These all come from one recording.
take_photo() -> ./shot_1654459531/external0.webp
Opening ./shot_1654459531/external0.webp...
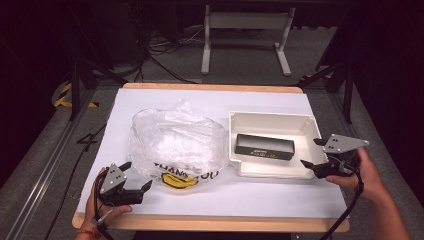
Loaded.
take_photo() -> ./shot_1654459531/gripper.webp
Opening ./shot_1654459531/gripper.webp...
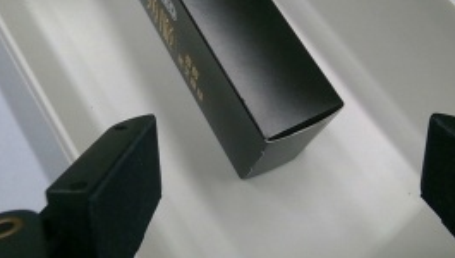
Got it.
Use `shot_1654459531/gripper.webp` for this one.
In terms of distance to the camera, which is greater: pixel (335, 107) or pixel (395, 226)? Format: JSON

{"answer": "pixel (395, 226)"}

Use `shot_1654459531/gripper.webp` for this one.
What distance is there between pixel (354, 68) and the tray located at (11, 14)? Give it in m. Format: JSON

{"answer_m": 0.22}

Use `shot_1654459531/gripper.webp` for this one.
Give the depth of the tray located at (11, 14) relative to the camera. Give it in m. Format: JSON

{"answer_m": 0.21}

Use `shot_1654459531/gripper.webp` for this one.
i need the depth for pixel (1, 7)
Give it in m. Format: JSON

{"answer_m": 0.20}

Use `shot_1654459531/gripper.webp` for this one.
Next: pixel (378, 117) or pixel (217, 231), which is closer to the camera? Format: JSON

{"answer": "pixel (217, 231)"}

